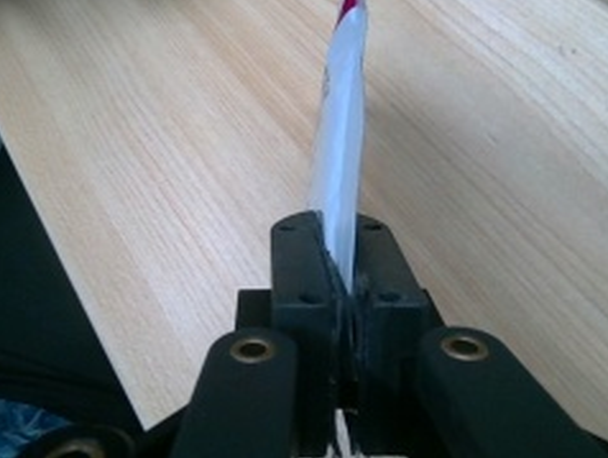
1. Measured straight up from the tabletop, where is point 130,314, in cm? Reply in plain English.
It's 0.0 centimeters up.
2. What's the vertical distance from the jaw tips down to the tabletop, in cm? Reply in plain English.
The drop is 3.7 centimeters.
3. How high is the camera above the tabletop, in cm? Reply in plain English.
It's 14.2 centimeters up.
